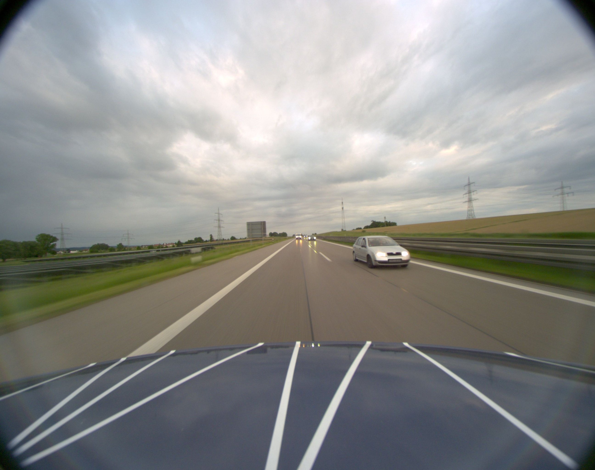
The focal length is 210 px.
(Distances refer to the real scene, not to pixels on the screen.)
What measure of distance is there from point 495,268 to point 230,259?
1463cm

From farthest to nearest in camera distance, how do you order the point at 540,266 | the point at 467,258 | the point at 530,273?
the point at 467,258 → the point at 530,273 → the point at 540,266

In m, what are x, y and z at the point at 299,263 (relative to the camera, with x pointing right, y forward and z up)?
(0.05, 12.13, -1.53)

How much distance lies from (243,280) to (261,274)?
126cm

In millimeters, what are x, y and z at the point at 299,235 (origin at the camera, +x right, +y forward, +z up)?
(509, 79682, 794)

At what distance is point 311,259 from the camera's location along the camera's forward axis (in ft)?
46.8

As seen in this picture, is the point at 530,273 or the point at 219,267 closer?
the point at 530,273

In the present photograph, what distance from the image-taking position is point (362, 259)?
12.0 m

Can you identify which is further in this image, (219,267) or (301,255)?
(301,255)

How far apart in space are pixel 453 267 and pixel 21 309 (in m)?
14.5

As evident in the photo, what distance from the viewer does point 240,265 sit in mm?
12067

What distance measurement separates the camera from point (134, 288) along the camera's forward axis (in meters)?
7.08

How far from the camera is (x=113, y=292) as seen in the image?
6.71 metres

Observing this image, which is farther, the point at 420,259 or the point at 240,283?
the point at 420,259

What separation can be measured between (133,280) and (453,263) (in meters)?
14.3

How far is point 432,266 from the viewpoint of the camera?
10209 mm

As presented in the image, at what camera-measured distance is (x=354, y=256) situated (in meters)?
12.1

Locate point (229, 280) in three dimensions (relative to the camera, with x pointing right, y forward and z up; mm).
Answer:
(-2652, 8017, -1659)

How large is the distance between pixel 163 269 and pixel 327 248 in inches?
668

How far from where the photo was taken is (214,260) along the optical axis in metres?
14.8

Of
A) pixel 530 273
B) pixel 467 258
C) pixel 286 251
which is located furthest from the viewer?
pixel 286 251

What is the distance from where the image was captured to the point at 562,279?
6.14 m

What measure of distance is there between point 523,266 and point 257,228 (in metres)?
39.9
